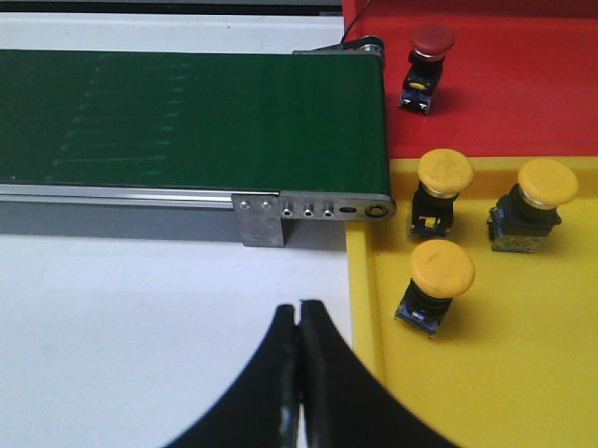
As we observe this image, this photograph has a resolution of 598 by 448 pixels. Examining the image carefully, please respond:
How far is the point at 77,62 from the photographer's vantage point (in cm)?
40.0

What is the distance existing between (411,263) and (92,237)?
26.2 centimetres

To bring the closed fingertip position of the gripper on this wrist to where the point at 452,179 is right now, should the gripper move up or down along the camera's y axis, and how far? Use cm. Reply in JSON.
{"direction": "up", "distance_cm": 5.4}

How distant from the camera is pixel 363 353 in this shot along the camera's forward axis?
0.292m

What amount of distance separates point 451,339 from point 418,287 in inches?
2.77

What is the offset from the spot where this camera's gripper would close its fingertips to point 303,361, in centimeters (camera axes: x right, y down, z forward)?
(-0.2, -0.3, -2.7)

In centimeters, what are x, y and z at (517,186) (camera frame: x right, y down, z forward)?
(15.6, -1.9, 32.6)

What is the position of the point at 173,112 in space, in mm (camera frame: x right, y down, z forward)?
(-97, -79, 363)

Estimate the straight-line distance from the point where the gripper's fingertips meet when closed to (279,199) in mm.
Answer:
206

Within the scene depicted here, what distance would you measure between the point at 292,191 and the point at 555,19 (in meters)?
0.419

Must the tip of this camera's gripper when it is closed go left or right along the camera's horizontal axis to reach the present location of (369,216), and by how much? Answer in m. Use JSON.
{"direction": "right", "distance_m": 0.049}

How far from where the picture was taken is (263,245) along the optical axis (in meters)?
0.373

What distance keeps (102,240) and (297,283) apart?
0.547 feet

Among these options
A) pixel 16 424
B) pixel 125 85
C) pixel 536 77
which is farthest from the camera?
pixel 536 77

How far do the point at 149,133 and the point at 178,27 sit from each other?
253mm

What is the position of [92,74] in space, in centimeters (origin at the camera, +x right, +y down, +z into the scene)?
(-17.2, -11.7, 39.1)

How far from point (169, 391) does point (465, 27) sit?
48.3 centimetres

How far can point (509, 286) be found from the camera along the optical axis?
0.346 m

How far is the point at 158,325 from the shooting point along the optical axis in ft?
1.117

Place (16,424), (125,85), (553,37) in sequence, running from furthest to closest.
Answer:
1. (553,37)
2. (125,85)
3. (16,424)

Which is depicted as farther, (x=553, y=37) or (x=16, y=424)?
(x=553, y=37)

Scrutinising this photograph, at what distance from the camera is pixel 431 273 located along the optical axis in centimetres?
27.1

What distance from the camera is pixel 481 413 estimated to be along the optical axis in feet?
0.976

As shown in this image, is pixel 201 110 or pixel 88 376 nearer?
pixel 88 376

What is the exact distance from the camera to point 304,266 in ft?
1.196

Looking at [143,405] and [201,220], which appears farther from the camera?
[201,220]

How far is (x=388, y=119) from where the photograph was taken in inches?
17.82
